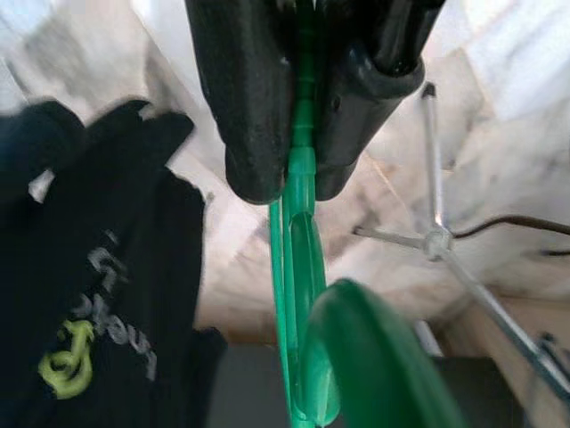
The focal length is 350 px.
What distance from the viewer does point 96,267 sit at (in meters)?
0.378

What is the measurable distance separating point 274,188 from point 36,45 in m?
0.881

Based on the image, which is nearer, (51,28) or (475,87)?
(51,28)

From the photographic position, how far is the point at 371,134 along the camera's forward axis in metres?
0.072

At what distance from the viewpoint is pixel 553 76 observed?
0.863 meters

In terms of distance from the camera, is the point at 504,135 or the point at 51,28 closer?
the point at 51,28

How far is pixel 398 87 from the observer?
6.1 centimetres

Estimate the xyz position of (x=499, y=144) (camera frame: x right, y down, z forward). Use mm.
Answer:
(588, -202, 968)

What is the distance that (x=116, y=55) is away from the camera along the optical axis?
29.18 inches

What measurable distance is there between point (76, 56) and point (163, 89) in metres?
0.180

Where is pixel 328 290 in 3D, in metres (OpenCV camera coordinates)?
(0.008, 0.013, 0.064)

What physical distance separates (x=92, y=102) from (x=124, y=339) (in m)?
0.633

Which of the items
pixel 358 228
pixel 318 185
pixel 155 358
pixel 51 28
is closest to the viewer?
pixel 318 185

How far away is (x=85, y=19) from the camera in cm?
69.7

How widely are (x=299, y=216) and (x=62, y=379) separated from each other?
31.6 centimetres

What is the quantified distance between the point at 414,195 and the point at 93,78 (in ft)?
2.880

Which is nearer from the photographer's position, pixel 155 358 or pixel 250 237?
pixel 155 358

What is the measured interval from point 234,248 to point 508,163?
33.17 inches

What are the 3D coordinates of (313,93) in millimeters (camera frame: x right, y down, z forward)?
(5, -24, 68)

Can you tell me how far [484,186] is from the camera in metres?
1.057

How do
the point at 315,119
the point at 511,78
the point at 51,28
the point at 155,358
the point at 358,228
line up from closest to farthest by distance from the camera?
the point at 315,119, the point at 155,358, the point at 51,28, the point at 511,78, the point at 358,228

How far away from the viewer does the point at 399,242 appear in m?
0.876

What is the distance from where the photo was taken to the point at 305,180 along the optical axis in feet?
0.263
